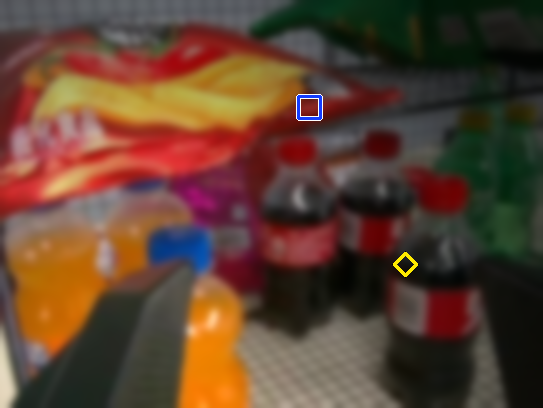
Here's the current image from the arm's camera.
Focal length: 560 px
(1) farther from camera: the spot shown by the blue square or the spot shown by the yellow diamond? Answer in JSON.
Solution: {"estimate": "spot shown by the yellow diamond"}
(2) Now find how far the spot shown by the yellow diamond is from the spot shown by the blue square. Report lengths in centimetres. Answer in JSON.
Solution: {"estimate_cm": 16}
